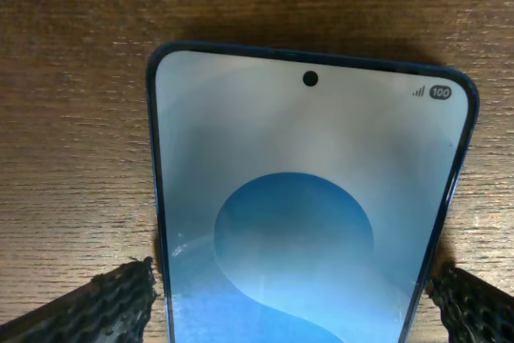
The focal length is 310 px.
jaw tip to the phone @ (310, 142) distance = 46 mm
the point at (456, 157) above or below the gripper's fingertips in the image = above
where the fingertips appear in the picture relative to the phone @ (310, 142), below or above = below
